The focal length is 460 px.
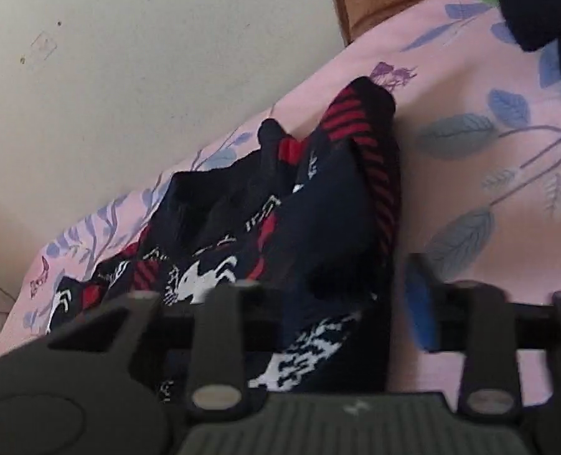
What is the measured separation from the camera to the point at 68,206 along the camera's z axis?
508mm

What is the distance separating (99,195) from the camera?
48.3 centimetres

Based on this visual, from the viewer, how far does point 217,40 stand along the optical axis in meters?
0.344

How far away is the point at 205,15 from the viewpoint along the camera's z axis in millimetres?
332

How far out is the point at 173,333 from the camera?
0.088 meters

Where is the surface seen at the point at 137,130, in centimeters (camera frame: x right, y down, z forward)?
(-13.5, -8.6, 41.8)

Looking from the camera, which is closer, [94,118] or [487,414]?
[487,414]

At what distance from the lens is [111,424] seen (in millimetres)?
58

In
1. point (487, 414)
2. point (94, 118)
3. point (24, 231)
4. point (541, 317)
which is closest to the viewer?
point (487, 414)

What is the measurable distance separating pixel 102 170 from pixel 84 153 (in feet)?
0.083

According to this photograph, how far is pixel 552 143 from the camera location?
0.166 meters

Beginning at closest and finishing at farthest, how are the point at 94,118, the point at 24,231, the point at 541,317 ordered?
the point at 541,317, the point at 94,118, the point at 24,231

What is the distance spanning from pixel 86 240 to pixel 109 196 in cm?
7.3

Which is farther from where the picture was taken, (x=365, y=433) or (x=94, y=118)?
(x=94, y=118)

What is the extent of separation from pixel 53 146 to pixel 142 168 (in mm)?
110

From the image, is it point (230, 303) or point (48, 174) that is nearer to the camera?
point (230, 303)

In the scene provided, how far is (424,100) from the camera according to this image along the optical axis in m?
0.253

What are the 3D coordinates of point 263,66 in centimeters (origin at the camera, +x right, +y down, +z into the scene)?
(-1.6, -12.4, 35.2)

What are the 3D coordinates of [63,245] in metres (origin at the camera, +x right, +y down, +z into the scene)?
(-0.275, 0.028, 0.549)

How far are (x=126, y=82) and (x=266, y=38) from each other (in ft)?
0.446

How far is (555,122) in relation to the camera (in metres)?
0.172

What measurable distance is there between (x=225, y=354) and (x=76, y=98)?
1.332 ft

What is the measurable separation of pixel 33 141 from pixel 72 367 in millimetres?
466
